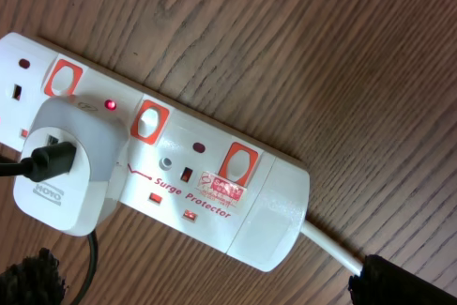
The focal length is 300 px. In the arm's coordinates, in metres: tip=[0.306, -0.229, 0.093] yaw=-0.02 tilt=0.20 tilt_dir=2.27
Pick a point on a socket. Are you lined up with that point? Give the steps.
Socket: at (198, 178)
Going straight down, the gripper lands at: (233, 184)
Error right in the picture ≈ -0.019 m
Error up in the picture ≈ 0.002 m
Picture right, in the arm's axes = (cos(yaw), sin(yaw)) = (cos(-0.02), sin(-0.02)) = (1.000, -0.020)
Picture up, in the arm's axes = (-sin(yaw), cos(yaw)) = (0.020, 1.000)
Move = error right × picture right + error up × picture up = -0.019 × (1.000, -0.020) + 0.002 × (0.020, 1.000) = (-0.019, 0.002) m
New position = tip + move = (0.306, -0.229) + (-0.019, 0.002) = (0.287, -0.227) m
Length of the move = √((-0.019)² + 0.002²) = 0.019 m
Lined up (within 0.02 m)? 0.019 < 0.02, so yes
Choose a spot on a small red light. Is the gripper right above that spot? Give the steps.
Small red light: at (111, 105)
Going straight down, the gripper lands at: (233, 184)
Error right in the picture ≈ -0.070 m
Error up in the picture ≈ 0.041 m
Picture right, in the arm's axes = (cos(yaw), sin(yaw)) = (cos(-0.02), sin(-0.02)) = (1.000, -0.020)
Picture up, in the arm's axes = (-sin(yaw), cos(yaw)) = (0.020, 1.000)
Move = error right × picture right + error up × picture up = -0.070 × (1.000, -0.020) + 0.041 × (0.020, 1.000) = (-0.069, 0.042) m
New position = tip + move = (0.306, -0.229) + (-0.069, 0.042) = (0.237, -0.187) m
Length of the move = √((-0.069)² + 0.042²) = 0.081 m
Lined up (within 0.02 m)? 0.081 ≥ 0.02, so no
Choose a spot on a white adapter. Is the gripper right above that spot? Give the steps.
White adapter: at (68, 178)
Going straight down, the gripper lands at: (233, 184)
Error right in the picture ≈ -0.076 m
Error up in the picture ≈ 0.009 m
Picture right, in the arm's axes = (cos(yaw), sin(yaw)) = (cos(-0.02), sin(-0.02)) = (1.000, -0.020)
Picture up, in the arm's axes = (-sin(yaw), cos(yaw)) = (0.020, 1.000)
Move = error right × picture right + error up × picture up = -0.076 × (1.000, -0.020) + 0.009 × (0.020, 1.000) = (-0.076, 0.011) m
New position = tip + move = (0.306, -0.229) + (-0.076, 0.011) = (0.230, -0.218) m
Length of the move = √((-0.076)² + 0.011²) = 0.077 m
Lined up (within 0.02 m)? 0.077 ≥ 0.02, so no
